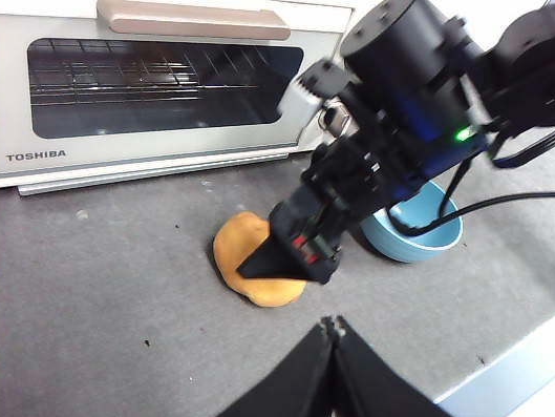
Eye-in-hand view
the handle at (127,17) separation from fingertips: 27.5 centimetres
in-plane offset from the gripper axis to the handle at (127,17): left 12.9 centimetres, then up 9.4 centimetres
